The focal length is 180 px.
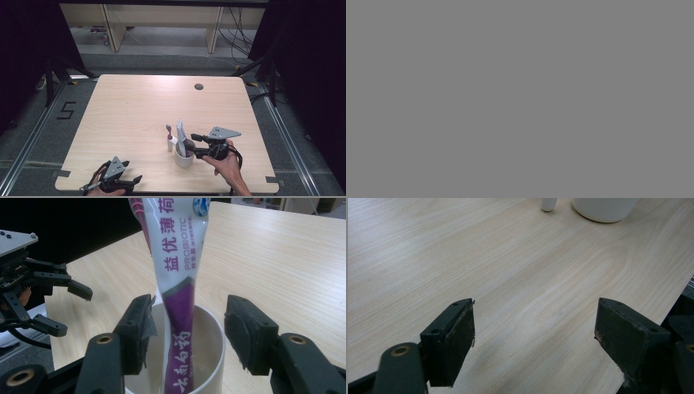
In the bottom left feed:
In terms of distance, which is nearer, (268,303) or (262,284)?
(268,303)

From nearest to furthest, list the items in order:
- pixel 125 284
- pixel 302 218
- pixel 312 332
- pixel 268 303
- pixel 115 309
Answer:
pixel 312 332 < pixel 268 303 < pixel 115 309 < pixel 125 284 < pixel 302 218

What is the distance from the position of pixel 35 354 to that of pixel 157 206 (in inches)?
50.23

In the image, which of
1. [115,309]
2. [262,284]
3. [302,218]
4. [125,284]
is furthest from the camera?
[302,218]

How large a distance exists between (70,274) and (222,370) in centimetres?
43.1

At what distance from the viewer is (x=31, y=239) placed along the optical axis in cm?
22.0

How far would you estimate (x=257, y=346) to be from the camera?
0.072 meters

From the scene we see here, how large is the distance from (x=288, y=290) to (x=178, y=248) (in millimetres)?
234

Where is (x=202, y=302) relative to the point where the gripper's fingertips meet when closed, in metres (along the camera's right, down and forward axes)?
(0.037, 0.003, 0.163)

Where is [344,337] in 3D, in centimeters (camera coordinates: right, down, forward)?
(19.2, 4.6, 19.7)

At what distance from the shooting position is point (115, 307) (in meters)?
0.304

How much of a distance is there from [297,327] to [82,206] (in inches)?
24.47

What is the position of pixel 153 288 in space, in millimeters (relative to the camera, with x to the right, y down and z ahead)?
(-36, -14, 324)

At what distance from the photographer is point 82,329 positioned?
27.9cm

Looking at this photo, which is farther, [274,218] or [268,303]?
[274,218]

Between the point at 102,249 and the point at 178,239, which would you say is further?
the point at 102,249

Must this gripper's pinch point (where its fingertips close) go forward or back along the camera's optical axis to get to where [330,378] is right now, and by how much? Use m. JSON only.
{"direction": "back", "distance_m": 0.062}

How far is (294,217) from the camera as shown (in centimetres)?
42.6

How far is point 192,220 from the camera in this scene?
9.9 centimetres

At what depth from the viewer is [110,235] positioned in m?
0.623

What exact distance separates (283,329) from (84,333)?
279 millimetres

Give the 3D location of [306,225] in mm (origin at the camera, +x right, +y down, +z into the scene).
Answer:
(297, -155, 388)

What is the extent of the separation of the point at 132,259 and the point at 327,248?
1.264 feet

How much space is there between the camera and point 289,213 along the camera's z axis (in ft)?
1.468

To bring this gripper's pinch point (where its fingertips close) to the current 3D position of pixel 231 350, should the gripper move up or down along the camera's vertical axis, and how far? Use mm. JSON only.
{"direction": "down", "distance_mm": 58}

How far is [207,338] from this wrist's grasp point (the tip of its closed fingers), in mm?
45

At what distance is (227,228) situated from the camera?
44.5cm
